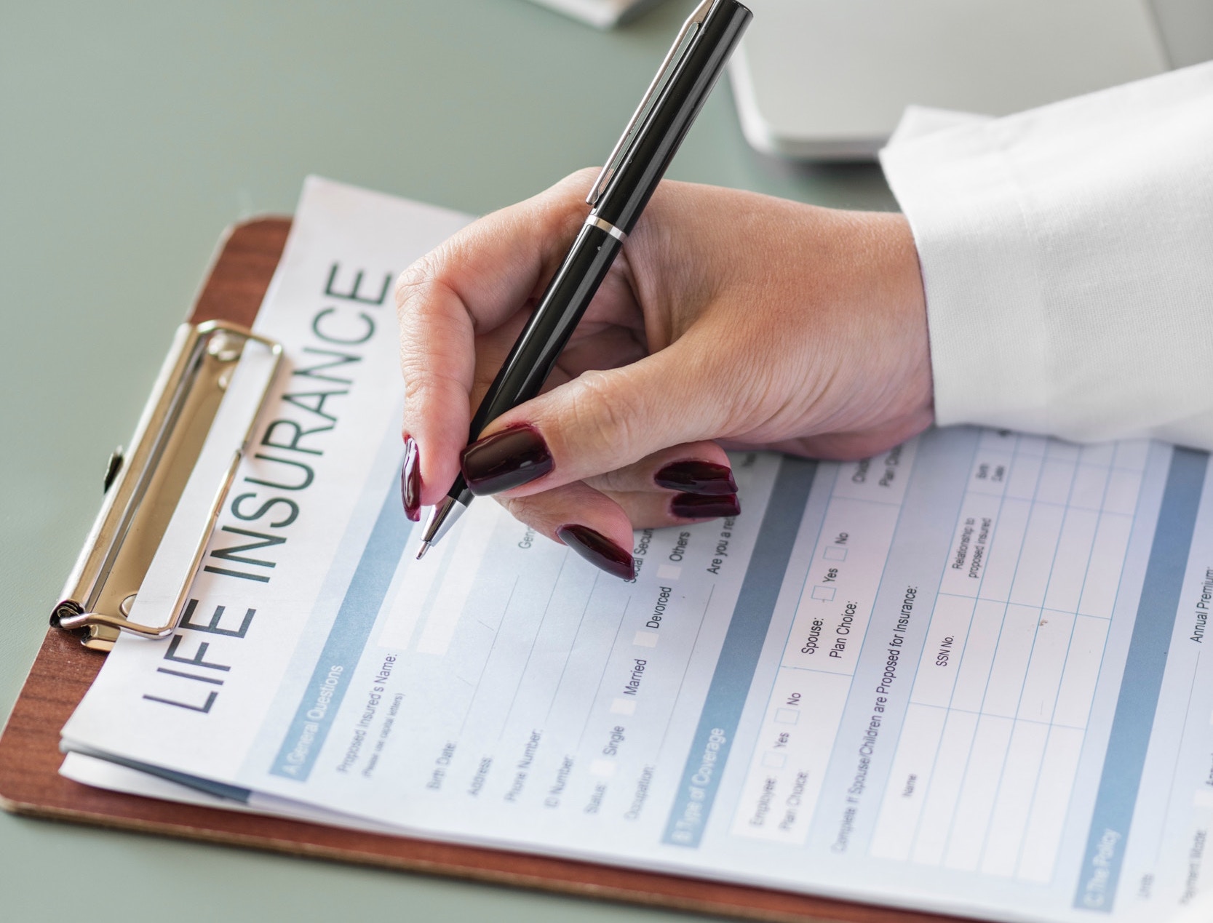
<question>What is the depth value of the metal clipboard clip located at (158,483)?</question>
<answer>About 474 mm</answer>
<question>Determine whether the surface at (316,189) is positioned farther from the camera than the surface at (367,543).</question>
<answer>Yep</answer>
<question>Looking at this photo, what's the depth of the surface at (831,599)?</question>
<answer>About 452 mm</answer>
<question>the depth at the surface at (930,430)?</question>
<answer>About 494 mm</answer>
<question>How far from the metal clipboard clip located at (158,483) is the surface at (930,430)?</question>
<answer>About 219 mm</answer>
